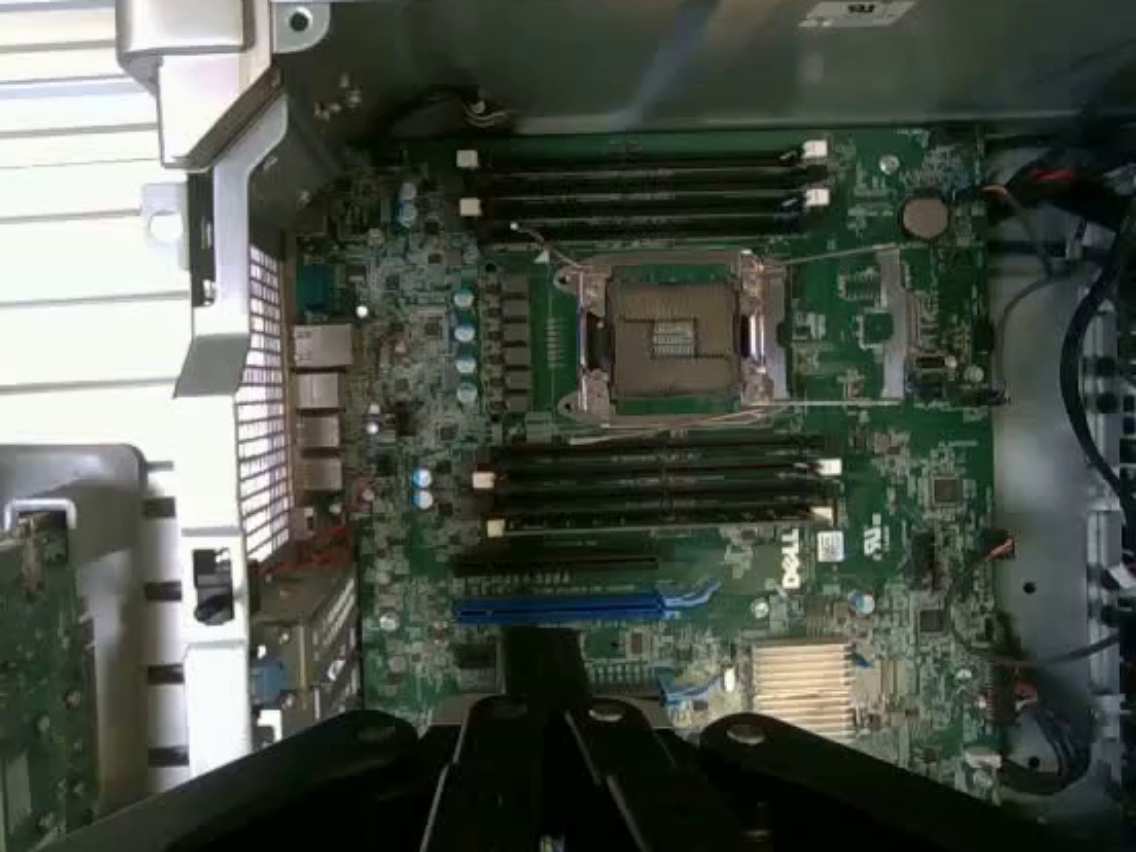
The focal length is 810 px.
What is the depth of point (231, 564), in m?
0.21
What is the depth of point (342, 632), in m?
0.32
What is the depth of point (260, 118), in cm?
22.1
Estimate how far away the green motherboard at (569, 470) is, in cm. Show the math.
Real span ≈ 29.6 cm
Endpoints: (317, 477), (990, 460)
Span in the image = √((990 − 317)² + (477 − 460)²) = 673 px
Depth = focal length × real span ÷ span in the image = 810 × 29.6 ÷ 673 = 35.6 cm
